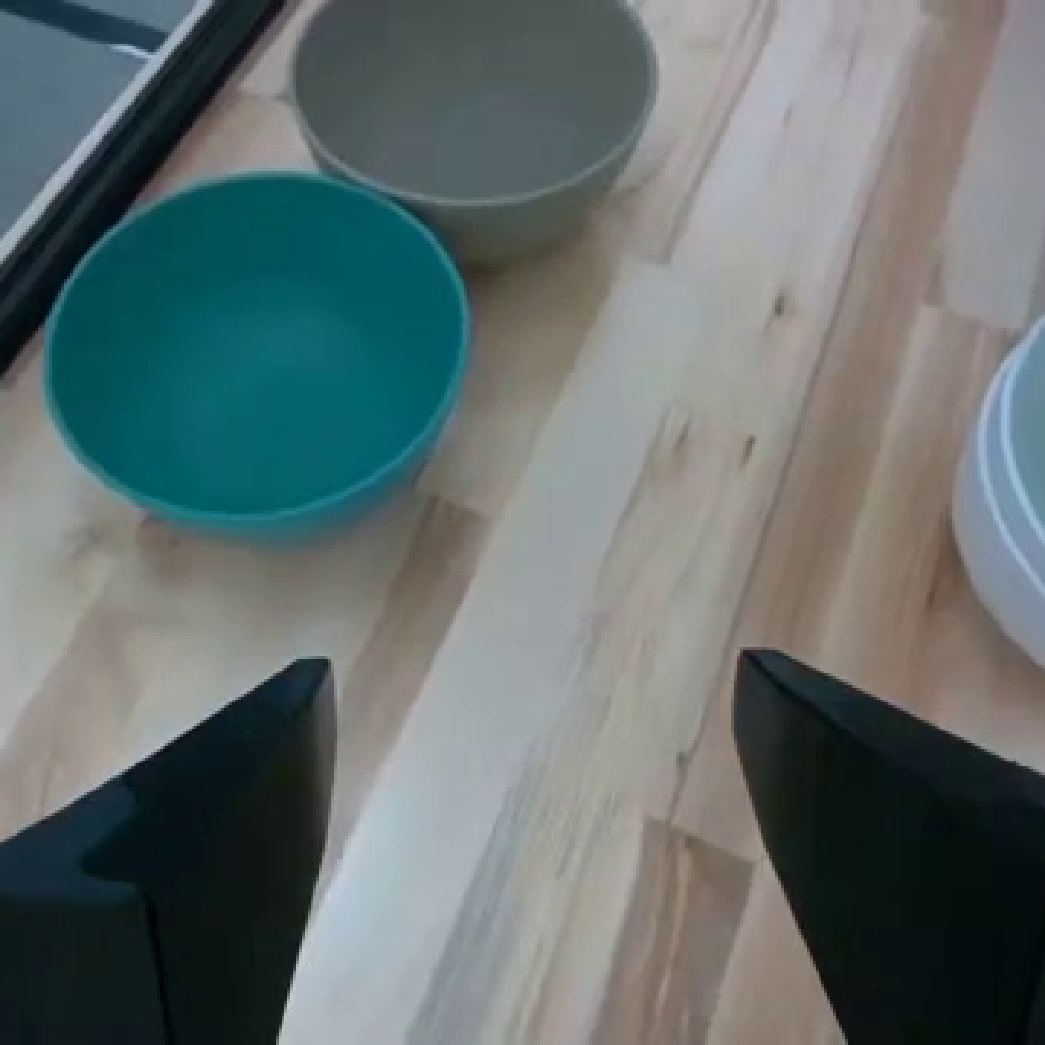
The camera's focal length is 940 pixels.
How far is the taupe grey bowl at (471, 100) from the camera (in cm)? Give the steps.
Physical span ~ 14.2 cm
Edges: (303, 132), (640, 132)
Span in the image = 640 - 303 = 337 px
Distance = focal length * physical span / span in the image = 940 * 14.2 / 337 = 39.6 cm
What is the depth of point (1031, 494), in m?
0.281
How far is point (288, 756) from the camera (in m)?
0.085
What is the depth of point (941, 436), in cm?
39.1
